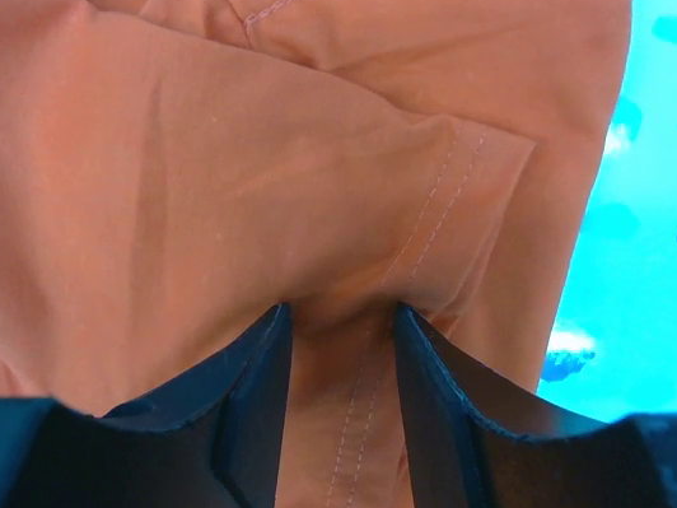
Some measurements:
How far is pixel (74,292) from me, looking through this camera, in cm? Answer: 15.5 cm
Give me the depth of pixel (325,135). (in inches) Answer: 5.3 in
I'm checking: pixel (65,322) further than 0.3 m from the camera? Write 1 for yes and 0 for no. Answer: 0
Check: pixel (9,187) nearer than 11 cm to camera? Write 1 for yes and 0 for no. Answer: 0
